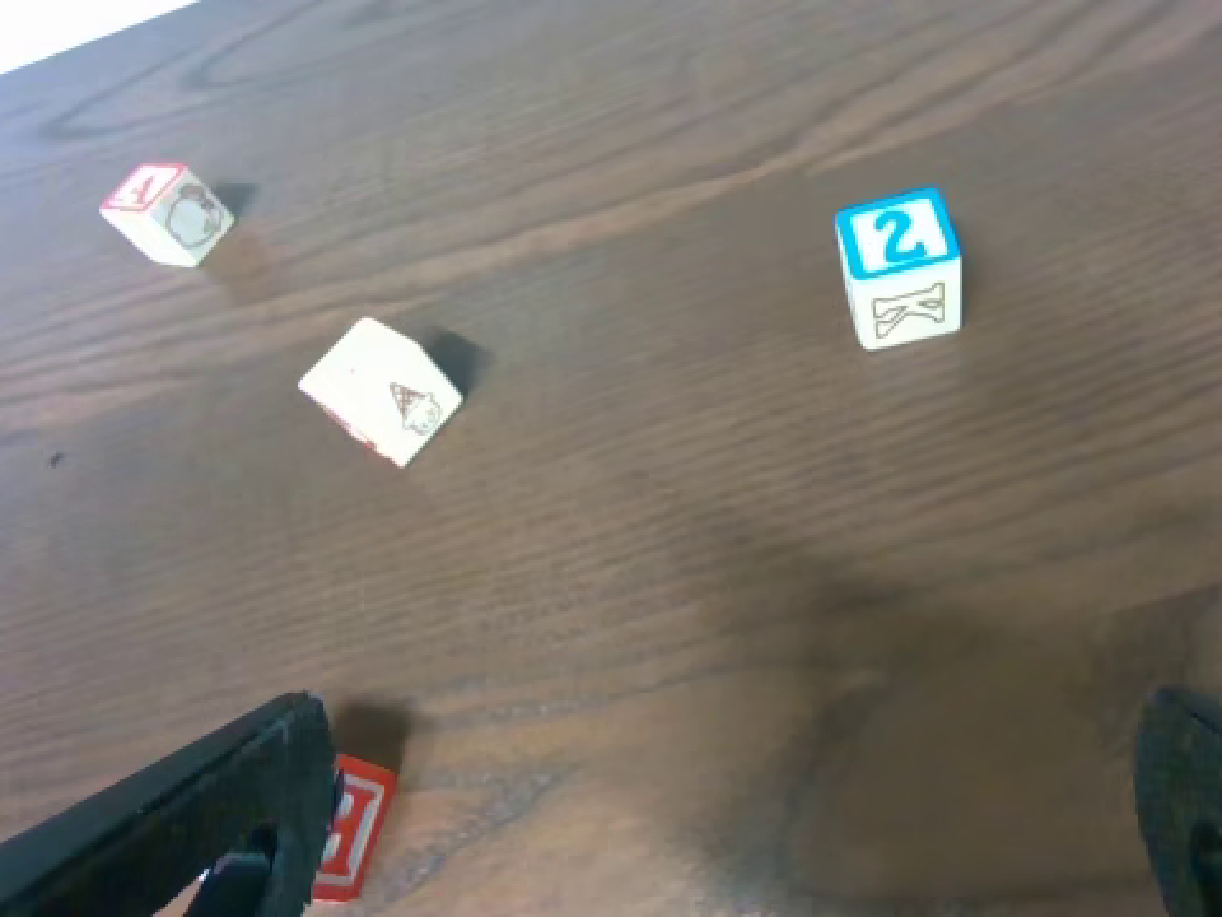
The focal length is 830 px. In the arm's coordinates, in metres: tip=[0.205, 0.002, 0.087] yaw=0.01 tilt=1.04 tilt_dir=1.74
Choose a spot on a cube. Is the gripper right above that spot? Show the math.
Cube: pixel (897, 240)
Spot straight below the gripper: (837, 873)
Gap right in the image ≈ 0.029 m
Gap up in the image ≈ 0.150 m
Image right, in the arm's axes = (cos(yaw), sin(yaw)) = (cos(0.01), sin(0.01)) = (1.000, 0.010)
Image up, in the arm's axes = (-sin(yaw), cos(yaw)) = (-0.010, 1.000)
Move = gap right * image right + gap up * image up = 0.029 * (1.000, 0.010) + 0.150 * (-0.010, 1.000) = (0.028, 0.150) m
New position = tip + move = (0.205, 0.002) + (0.028, 0.150) = (0.233, 0.152) m
Length of the move = sqrt(0.028^2 + 0.150^2) = 0.153 m
Lined up (within 0.02 m)? 0.153 >= 0.02, so no
